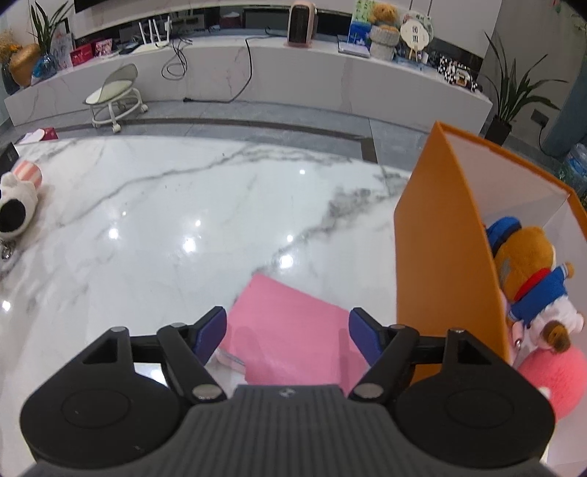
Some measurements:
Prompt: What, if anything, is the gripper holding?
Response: Nothing clearly in its grip

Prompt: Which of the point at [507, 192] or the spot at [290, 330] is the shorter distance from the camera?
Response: The spot at [290, 330].

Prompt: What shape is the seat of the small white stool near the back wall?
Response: The stool's seat is rounded.

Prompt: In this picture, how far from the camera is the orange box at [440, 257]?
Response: ~16.5 cm.

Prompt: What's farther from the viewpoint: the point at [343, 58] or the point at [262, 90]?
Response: The point at [262, 90].

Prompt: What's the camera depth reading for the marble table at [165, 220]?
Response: ~26.0 cm.

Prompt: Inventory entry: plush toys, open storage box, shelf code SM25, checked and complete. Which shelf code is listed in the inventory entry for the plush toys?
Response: The listed shelf code is SM25.

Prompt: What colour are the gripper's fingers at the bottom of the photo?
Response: The gripper's fingers are black.

